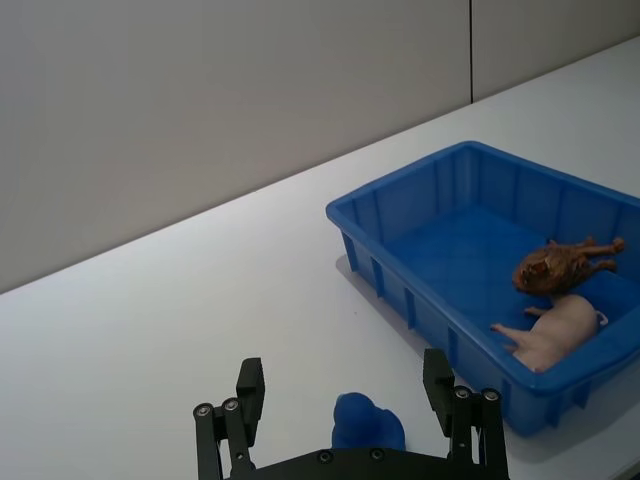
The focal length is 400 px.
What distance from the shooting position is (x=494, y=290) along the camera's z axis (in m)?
0.324

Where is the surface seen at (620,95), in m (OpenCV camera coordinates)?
(0.442, -0.205, 0.577)

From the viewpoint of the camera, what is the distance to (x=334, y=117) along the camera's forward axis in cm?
59.1

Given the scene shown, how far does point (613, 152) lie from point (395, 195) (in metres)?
0.289

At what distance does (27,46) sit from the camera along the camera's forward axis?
0.412m

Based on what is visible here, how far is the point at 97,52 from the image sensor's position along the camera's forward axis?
0.438 m

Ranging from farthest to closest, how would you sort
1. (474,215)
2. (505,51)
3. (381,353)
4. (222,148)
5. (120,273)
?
1. (505,51)
2. (222,148)
3. (120,273)
4. (474,215)
5. (381,353)

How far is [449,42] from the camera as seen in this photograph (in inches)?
24.03

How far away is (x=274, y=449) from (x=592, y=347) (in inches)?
7.90

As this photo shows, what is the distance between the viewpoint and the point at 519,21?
640mm

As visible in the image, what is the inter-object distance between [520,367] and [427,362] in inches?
2.63

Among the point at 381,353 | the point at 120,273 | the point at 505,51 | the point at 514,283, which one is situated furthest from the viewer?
the point at 505,51

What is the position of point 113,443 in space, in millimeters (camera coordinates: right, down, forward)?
(-153, 155, 287)

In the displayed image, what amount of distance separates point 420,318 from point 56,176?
456 mm

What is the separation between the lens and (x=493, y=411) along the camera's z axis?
144 mm

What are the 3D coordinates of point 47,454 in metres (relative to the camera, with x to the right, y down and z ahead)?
(-0.203, 0.164, 0.290)

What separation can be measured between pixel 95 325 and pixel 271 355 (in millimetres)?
203

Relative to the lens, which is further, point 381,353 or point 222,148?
point 222,148

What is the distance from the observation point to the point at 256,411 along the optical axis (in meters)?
0.159

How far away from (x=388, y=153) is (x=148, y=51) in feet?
1.122

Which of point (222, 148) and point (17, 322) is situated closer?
point (17, 322)

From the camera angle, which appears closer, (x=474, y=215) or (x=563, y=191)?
(x=563, y=191)

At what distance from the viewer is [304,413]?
0.915 ft
